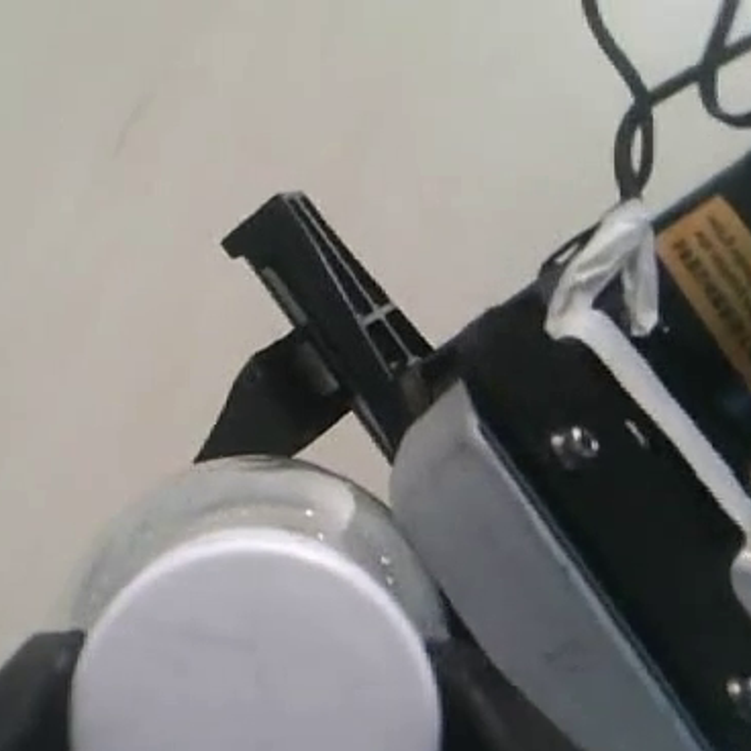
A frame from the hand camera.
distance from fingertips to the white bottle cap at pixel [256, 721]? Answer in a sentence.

The Euclidean distance from the gripper fingertips to the white bottle cap at pixel [256, 721] is 2.4 cm.

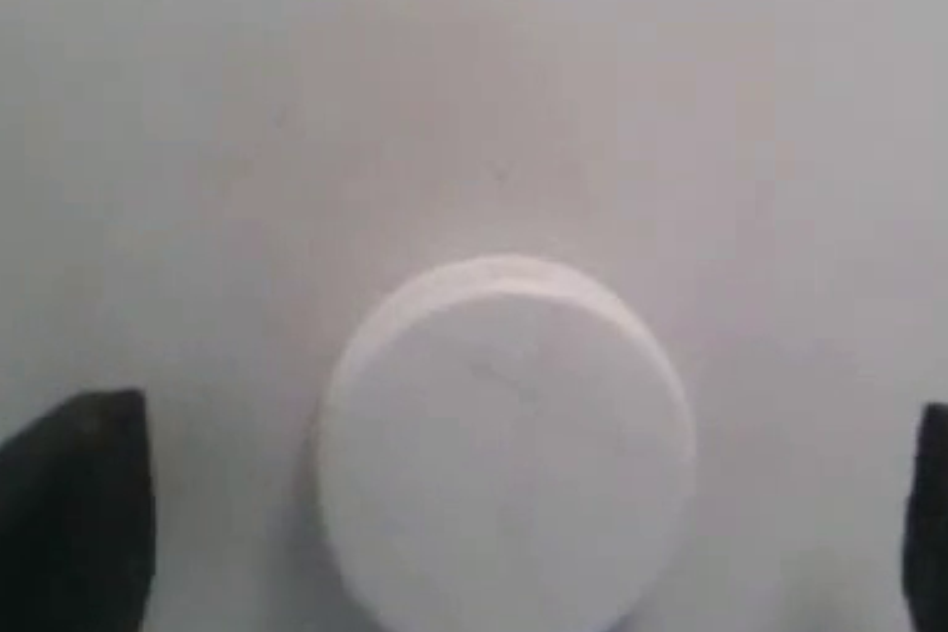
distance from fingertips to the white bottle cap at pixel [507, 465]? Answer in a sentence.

The Euclidean distance from the gripper fingertips to the white bottle cap at pixel [507, 465] is 0.6 cm.

